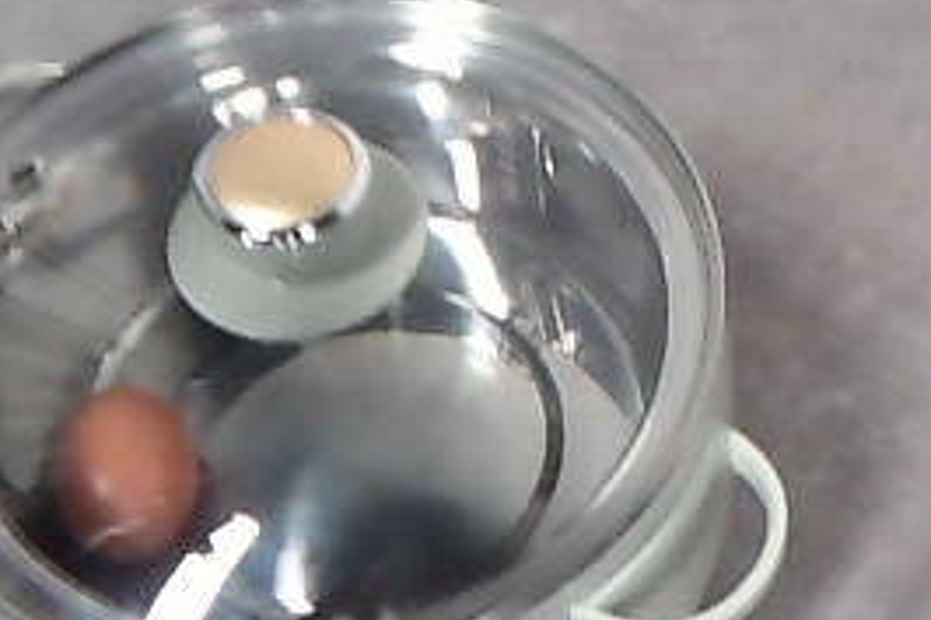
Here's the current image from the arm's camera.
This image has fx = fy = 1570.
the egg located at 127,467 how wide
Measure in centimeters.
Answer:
Something like 4.9 centimeters.
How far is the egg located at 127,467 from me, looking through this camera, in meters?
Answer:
Somewhere near 0.480 meters.
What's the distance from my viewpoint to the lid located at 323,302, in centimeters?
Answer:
I'd estimate 41.8 centimeters.
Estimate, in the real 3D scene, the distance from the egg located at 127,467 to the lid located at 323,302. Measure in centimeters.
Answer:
About 10.9 centimeters apart.
